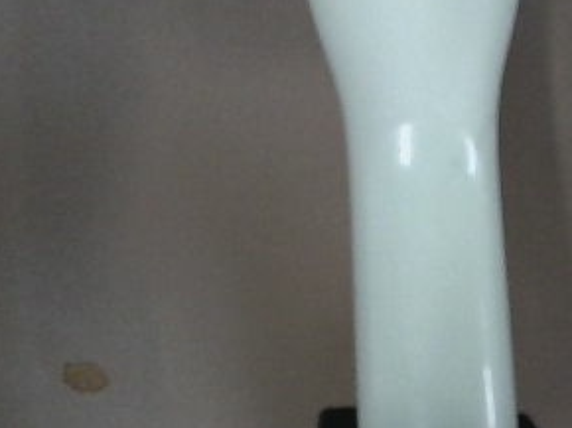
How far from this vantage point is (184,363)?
219mm

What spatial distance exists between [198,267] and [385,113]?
0.306 feet

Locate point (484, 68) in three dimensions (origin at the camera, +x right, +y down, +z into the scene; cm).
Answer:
(2.9, -2.2, 13.2)

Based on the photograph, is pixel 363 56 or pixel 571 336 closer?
pixel 363 56

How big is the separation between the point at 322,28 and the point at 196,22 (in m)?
0.07

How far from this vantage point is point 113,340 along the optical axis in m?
0.22

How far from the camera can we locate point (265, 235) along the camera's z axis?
21.3cm

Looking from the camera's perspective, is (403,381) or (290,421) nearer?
(403,381)

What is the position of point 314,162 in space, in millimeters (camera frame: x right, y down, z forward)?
(7, -12, 210)

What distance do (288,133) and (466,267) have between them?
0.09m

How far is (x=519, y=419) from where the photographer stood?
0.499ft

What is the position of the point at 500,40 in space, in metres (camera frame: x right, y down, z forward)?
(0.032, -0.026, 0.134)

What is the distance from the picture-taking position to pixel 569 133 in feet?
0.68

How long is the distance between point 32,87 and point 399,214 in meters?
0.11

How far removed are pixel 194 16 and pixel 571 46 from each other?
0.09 meters

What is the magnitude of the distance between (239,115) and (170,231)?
31 millimetres

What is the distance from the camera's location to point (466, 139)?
0.431 feet

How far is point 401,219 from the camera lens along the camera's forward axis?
132 millimetres

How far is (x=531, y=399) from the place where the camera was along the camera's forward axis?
22.0 centimetres

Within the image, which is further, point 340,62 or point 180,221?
point 180,221

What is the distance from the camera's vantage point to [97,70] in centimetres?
20.6
